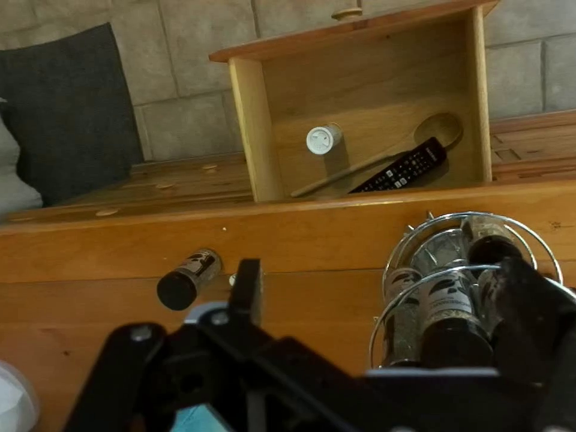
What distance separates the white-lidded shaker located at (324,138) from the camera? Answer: 26 inches.
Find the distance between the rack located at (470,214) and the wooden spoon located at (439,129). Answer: 10 inches.
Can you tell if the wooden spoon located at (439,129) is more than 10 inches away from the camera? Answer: Yes.
